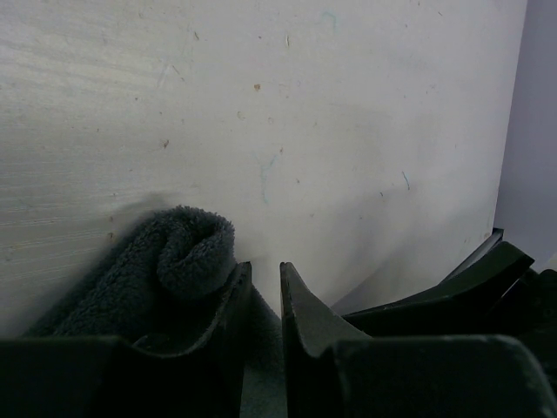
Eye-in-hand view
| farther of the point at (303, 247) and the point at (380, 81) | The point at (380, 81) |
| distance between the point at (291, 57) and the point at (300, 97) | 2 cm |
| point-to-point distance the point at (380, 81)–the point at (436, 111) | 12 cm |
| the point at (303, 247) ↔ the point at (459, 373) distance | 16 cm |
